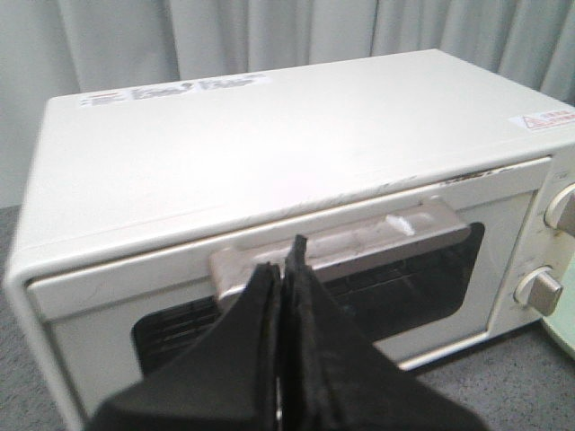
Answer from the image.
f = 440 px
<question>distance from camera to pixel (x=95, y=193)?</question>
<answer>Maybe 9.0 in.</answer>
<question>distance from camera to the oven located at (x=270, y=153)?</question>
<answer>Maybe 10.3 in.</answer>
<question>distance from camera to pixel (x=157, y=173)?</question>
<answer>Maybe 9.6 in.</answer>
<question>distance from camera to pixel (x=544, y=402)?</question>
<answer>Maybe 13.4 in.</answer>
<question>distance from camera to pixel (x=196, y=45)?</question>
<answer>Maybe 21.1 in.</answer>
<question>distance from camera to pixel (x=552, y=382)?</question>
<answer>Maybe 14.0 in.</answer>
